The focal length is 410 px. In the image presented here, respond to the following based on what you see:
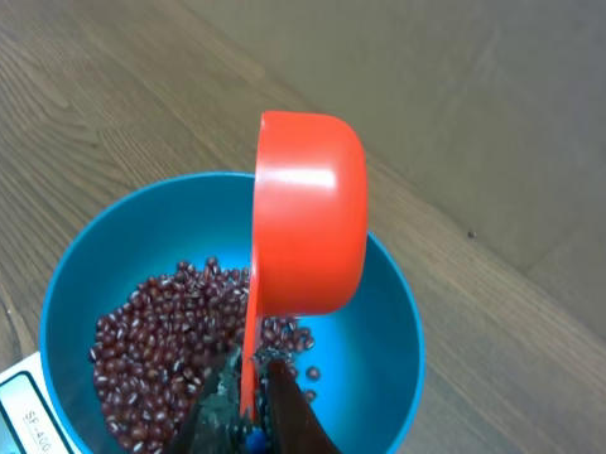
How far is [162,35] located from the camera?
536mm

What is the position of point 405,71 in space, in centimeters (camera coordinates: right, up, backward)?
(9.8, 15.1, -40.7)

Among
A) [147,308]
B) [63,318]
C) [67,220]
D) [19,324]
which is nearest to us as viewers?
[63,318]

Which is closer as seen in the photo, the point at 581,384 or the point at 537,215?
the point at 581,384

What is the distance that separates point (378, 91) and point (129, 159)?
0.261 meters

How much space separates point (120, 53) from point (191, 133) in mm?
173

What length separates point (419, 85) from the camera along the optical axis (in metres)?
0.403

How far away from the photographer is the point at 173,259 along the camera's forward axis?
0.247 metres

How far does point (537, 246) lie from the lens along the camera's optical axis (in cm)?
38.5

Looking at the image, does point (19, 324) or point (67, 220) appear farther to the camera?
point (67, 220)

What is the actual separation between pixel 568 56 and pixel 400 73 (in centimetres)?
14.0

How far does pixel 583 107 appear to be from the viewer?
321 millimetres

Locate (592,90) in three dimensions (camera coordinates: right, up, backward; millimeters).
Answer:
(206, 98, -313)

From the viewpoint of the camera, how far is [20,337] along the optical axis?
0.787 feet

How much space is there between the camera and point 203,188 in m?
0.231

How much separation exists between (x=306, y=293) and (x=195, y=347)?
0.130 m

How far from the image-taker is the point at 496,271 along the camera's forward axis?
1.302 feet
